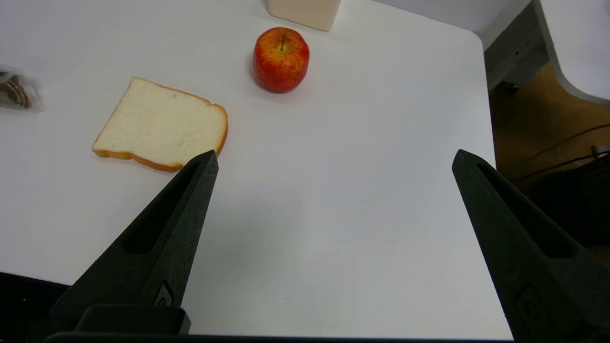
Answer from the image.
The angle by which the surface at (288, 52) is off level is 9 degrees.
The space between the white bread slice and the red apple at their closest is 6.2 cm.
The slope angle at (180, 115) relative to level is 1 degree.
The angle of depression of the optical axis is 63 degrees.
